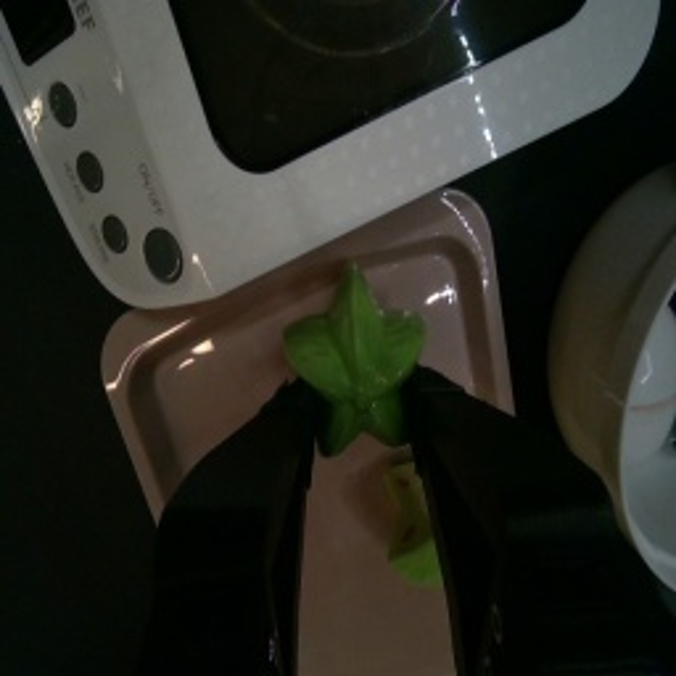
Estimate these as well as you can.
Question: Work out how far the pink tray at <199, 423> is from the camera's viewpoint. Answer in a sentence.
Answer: The camera depth at the pink tray at <199, 423> is 15.4 cm.

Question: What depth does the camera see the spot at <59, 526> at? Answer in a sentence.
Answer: Looking through the camera, the spot at <59, 526> is about 16.1 cm away.

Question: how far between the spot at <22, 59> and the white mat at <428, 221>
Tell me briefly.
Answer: There isn't a white mat in this view.

